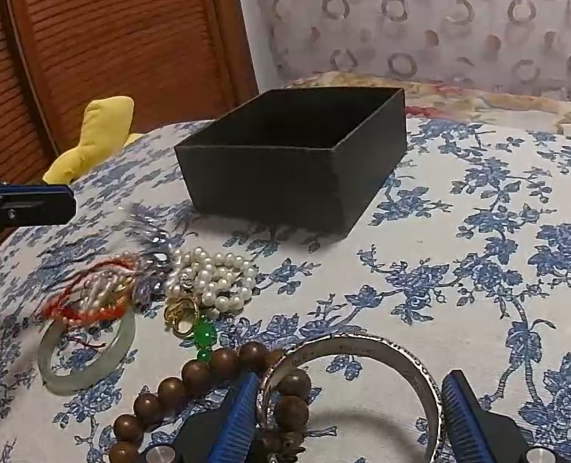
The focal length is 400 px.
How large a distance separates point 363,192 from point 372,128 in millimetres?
42

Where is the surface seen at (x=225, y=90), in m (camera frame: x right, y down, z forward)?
(-0.233, -0.518, 1.404)

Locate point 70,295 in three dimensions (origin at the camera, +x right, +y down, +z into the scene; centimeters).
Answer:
(-15.8, 4.1, 25.7)

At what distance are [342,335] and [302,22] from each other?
7.613ft

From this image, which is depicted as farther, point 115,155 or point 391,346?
point 115,155

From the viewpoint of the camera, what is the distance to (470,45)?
1729mm

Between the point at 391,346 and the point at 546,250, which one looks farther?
the point at 546,250

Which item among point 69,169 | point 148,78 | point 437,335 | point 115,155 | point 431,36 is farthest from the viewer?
point 431,36

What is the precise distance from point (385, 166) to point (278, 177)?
0.09 meters

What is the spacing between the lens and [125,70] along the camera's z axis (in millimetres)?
1006

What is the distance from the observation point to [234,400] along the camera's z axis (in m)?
0.10

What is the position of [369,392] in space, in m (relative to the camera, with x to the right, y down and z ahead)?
(0.033, 0.065, 0.149)

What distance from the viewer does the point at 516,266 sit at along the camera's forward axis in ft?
0.61

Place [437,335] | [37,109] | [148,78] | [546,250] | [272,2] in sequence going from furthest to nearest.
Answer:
[272,2] → [148,78] → [37,109] → [546,250] → [437,335]

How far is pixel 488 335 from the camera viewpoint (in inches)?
6.15

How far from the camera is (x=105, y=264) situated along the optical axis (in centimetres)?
27.2

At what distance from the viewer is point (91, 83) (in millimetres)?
918

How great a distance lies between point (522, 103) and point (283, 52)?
155.7cm

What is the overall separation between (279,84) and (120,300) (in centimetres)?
238.7

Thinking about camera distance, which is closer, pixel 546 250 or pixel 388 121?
pixel 546 250

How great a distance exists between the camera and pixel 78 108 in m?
0.90

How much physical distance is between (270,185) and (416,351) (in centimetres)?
13.6

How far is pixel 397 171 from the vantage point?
297 mm
